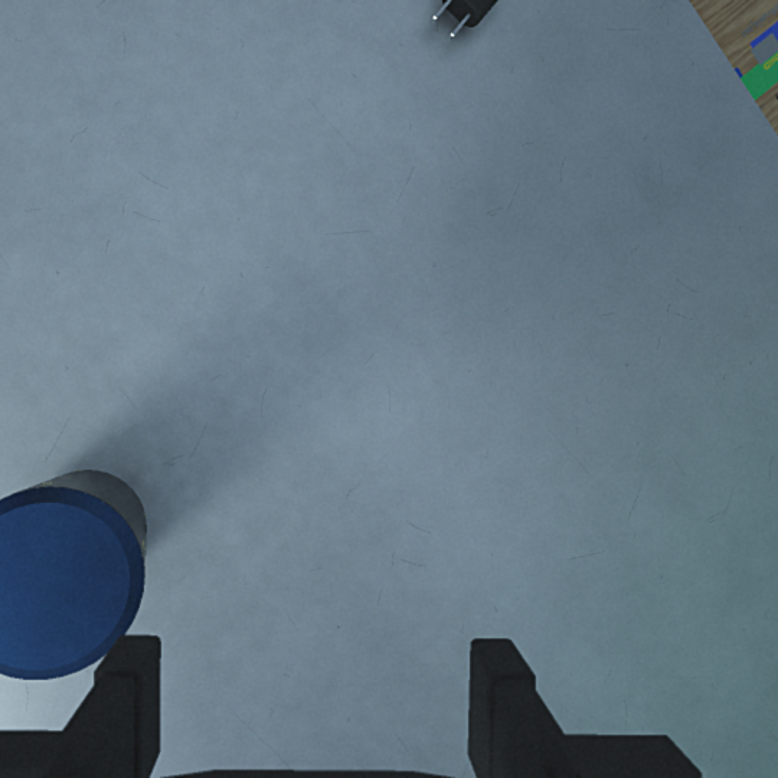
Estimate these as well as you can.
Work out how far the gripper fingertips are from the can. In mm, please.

roughly 89 mm

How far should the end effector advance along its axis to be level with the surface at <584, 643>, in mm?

roughly 230 mm

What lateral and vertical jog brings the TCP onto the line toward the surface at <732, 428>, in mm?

244 mm to the right and 28 mm up

